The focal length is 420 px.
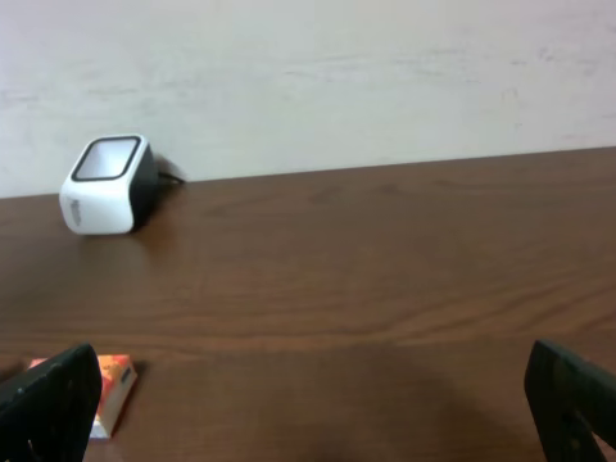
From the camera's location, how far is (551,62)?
19.91 inches

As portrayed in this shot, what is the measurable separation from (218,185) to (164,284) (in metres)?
0.21

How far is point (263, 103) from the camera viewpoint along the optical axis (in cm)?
53.9

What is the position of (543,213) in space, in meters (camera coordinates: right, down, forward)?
(0.247, -0.018, 0.433)

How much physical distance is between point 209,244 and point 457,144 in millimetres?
353

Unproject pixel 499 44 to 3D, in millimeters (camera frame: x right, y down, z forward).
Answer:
(231, -225, 496)

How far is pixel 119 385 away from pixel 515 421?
0.833 feet

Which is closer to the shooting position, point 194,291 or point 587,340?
point 587,340

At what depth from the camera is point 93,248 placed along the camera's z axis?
469 millimetres

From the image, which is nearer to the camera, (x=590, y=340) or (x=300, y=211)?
(x=590, y=340)

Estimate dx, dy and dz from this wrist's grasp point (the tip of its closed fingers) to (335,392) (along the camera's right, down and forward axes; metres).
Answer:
(0.018, 0.072, 0.181)

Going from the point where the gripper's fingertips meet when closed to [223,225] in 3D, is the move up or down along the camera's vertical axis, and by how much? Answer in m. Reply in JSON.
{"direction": "up", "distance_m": 0.041}

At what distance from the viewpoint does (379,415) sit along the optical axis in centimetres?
25.8

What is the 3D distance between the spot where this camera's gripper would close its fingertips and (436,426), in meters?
0.19

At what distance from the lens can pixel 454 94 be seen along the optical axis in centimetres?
52.8

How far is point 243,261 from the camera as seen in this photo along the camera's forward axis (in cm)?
41.7

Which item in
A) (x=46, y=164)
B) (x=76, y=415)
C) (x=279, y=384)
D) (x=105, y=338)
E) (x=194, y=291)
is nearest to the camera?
(x=76, y=415)

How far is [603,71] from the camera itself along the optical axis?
1.674ft

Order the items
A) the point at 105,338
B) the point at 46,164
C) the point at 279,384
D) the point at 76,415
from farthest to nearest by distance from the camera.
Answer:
the point at 46,164, the point at 105,338, the point at 279,384, the point at 76,415

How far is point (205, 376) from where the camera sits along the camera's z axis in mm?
298

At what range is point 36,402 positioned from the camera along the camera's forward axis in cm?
7.1

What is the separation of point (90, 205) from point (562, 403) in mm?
490

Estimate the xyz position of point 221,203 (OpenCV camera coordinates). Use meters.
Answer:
(-0.110, -0.035, 0.530)

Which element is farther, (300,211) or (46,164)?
(46,164)

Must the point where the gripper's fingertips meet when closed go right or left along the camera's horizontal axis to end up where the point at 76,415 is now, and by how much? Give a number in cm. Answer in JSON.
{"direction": "left", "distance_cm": 4.6}

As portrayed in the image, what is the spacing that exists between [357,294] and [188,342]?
0.14m

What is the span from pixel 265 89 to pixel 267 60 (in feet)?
0.11
